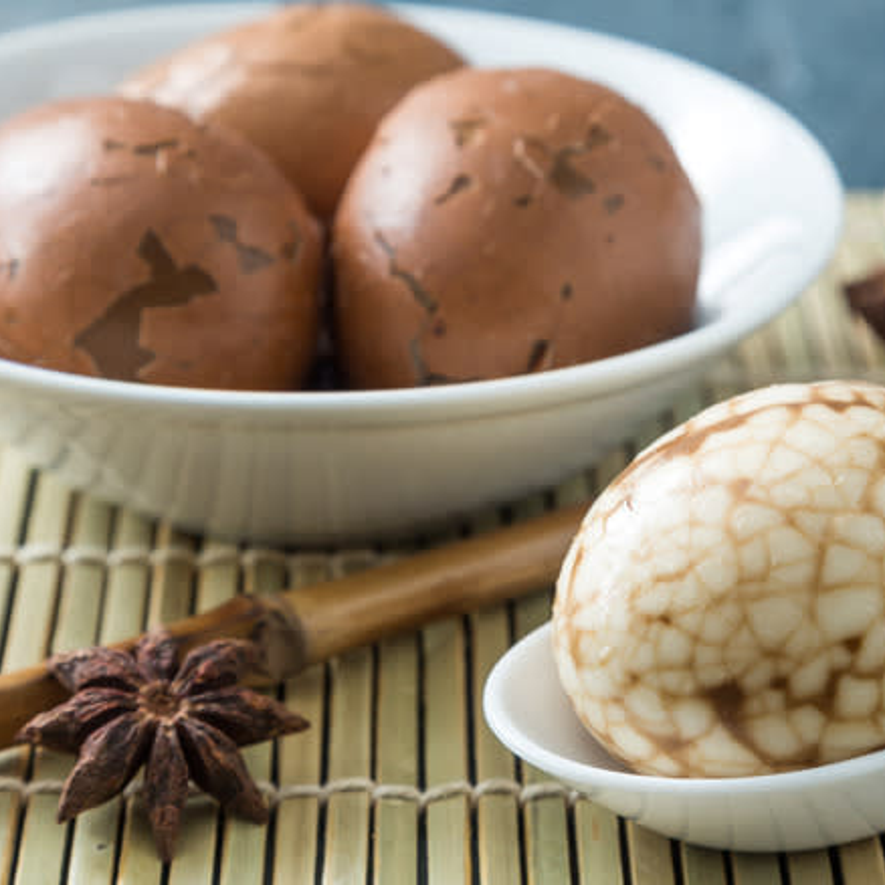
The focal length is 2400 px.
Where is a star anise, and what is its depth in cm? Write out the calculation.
Position in the image: (160, 728)
Endpoints: (23, 728), (306, 726)
Apparent span = √((306 − 23)² + (728 − 726)²) = 283 px
Physical span ≈ 2.9 cm
Depth = focal length × physical span ÷ apparent span = 2400 × 2.9 ÷ 283 = 24.6 cm
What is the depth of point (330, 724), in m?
0.26
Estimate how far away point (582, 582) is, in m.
0.23
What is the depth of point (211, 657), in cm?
25.2
